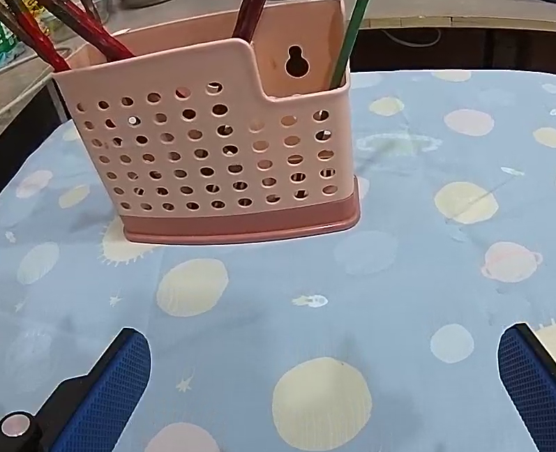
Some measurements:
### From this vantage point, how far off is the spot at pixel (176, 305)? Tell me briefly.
Along the camera's viewing axis, the spot at pixel (176, 305) is 28.1 centimeters out.

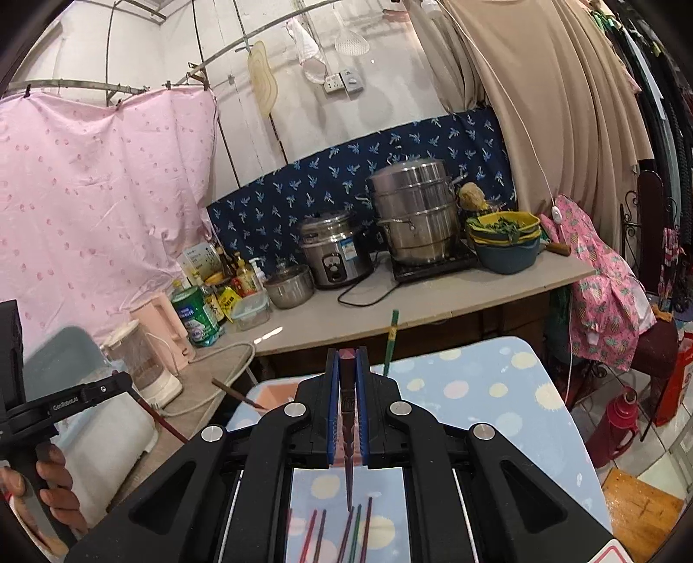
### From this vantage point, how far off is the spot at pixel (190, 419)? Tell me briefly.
Along the camera's viewing axis, the spot at pixel (190, 419) is 48.3 centimeters out.

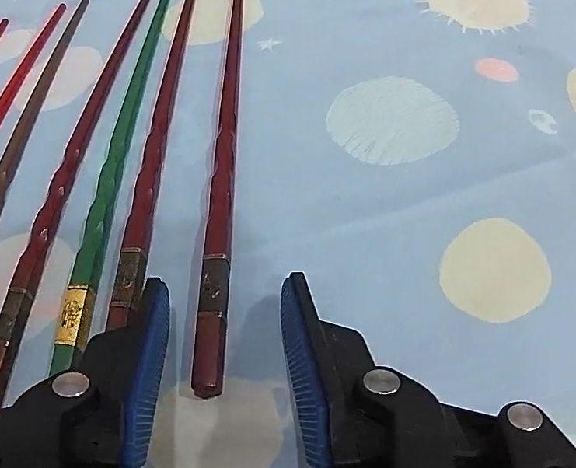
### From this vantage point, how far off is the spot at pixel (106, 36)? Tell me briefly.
Along the camera's viewing axis, the spot at pixel (106, 36) is 21.9 centimeters out.

